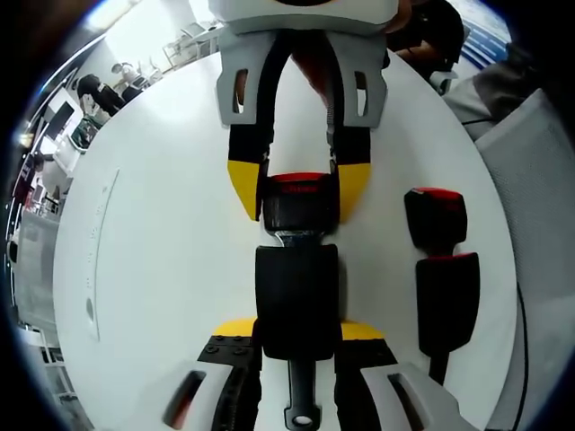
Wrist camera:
Operator: Tell me: the spot at pixel (383, 249) or the spot at pixel (320, 168), which is nearer the camera?
Robot: Should be the spot at pixel (383, 249).
Operator: What's the distance from my viewpoint to the spot at pixel (382, 141)?
Robot: Looks like 6.4 inches.
Operator: Is the camera closer to the spot at pixel (160, 271) than to the spot at pixel (235, 182)?
Robot: no
Operator: Camera-to-spot at pixel (356, 256) range?
Robot: Close to 5.3 inches.
Operator: Not the pixel distance, the real one: how far is the spot at pixel (320, 168) from the spot at pixel (160, 271)?
Robot: Close to 7.2 inches.
Operator: Find the distance between the spot at pixel (356, 256) and the spot at pixel (383, 249).
Robot: Roughly 0.9 inches in a straight line.
